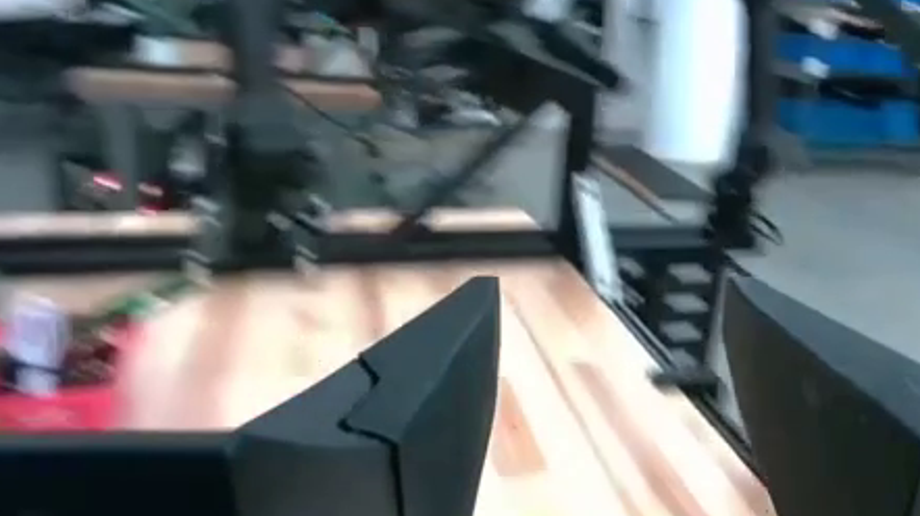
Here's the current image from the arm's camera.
shift to point the jaws at the red basket located at (82, 406) - 30.0 centimetres to the left, 20.6 centimetres down.
fingertip approach distance the red basket located at (82, 406) - 24.0 centimetres.
